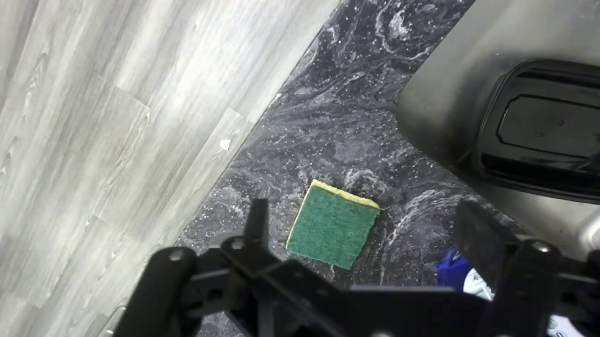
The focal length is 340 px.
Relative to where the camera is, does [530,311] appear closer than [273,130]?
Yes

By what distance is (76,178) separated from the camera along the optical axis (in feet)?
4.798

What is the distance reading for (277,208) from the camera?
1.160 ft

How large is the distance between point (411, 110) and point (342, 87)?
0.174 m

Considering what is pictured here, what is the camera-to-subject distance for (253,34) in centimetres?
117.0

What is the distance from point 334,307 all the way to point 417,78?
418 mm

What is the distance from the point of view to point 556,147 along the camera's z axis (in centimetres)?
44.1

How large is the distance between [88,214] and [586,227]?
1.698m

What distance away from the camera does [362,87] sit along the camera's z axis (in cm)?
30.1

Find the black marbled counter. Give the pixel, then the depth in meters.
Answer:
(337, 131), 0.318 meters

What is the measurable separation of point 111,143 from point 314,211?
4.318 feet

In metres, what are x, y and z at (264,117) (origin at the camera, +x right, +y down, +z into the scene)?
(-0.033, -0.049, 0.319)

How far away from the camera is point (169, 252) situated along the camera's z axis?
0.342 ft

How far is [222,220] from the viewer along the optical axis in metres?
0.365

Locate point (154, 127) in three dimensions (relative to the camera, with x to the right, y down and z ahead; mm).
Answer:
(-565, -169, 1344)

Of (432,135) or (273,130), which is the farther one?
(432,135)

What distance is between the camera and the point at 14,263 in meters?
1.676

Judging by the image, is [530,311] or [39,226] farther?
[39,226]
